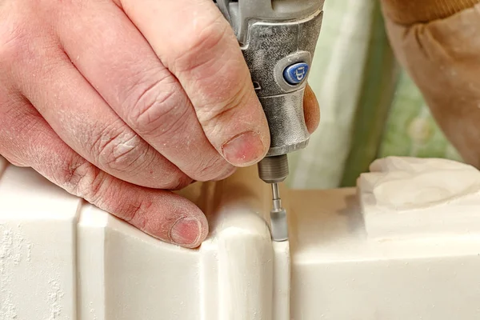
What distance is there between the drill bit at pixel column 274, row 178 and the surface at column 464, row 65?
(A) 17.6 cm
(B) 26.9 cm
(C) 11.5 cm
A
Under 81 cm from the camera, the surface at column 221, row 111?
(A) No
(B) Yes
B
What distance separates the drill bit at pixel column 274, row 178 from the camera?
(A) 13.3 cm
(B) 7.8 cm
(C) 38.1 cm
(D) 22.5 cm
C
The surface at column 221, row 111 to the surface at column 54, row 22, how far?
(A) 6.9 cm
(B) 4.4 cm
A
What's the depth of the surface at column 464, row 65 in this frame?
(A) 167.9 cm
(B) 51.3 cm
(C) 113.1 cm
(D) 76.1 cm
B
